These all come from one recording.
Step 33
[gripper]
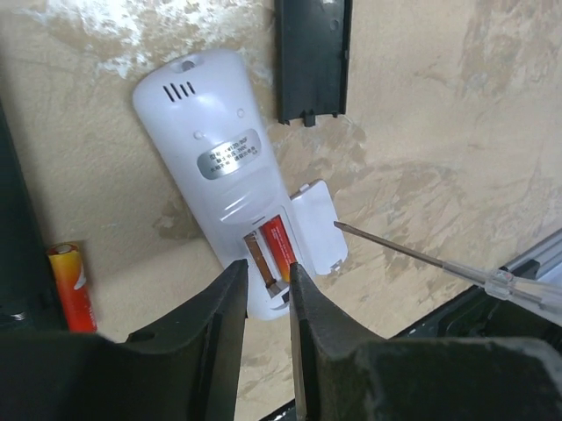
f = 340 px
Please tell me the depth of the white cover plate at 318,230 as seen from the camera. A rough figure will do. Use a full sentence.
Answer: The camera sees the white cover plate at 318,230 at a depth of 202 mm.
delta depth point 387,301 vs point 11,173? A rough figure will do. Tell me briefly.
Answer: The extra depth of point 387,301 over point 11,173 is 187 mm.
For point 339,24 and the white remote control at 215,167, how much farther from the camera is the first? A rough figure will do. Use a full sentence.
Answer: Along the depth axis, point 339,24 lies beyond the white remote control at 215,167 by 22 mm.
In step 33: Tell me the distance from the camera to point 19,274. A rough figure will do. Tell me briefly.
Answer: The depth of point 19,274 is 120 mm.
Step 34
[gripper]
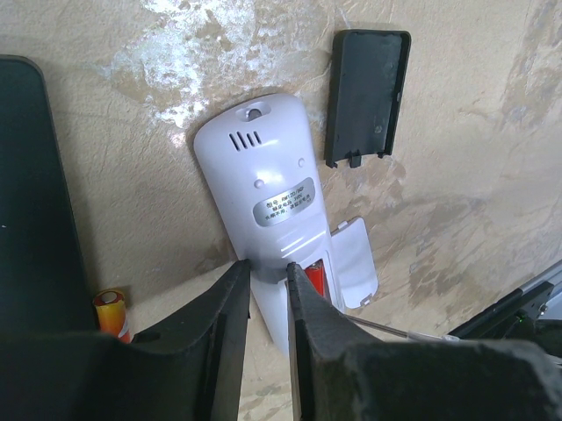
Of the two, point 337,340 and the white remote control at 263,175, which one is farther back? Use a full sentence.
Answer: Ranking point 337,340 and the white remote control at 263,175 by depth, the farther comes out as the white remote control at 263,175.
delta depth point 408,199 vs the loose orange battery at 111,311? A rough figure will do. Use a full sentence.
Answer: The depth of point 408,199 exceeds that of the loose orange battery at 111,311 by 86 mm.
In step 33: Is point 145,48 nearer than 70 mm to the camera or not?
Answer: nope
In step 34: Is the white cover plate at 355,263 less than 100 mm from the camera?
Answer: nope
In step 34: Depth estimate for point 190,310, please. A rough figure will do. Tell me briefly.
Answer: The camera sees point 190,310 at a depth of 91 mm.
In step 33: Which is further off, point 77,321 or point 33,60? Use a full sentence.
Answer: Of point 77,321 and point 33,60, the more distant from the viewpoint is point 77,321.
